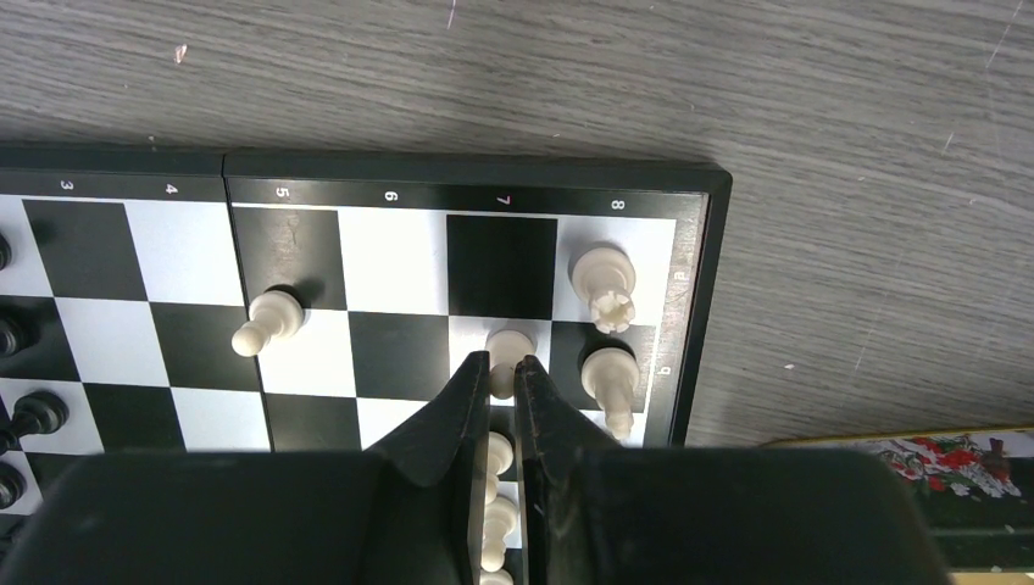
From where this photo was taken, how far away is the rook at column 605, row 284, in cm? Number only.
13.7
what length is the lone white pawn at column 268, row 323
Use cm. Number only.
2.3
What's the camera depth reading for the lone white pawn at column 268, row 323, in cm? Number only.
15.1
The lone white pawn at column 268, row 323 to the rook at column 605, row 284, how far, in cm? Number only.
9.6
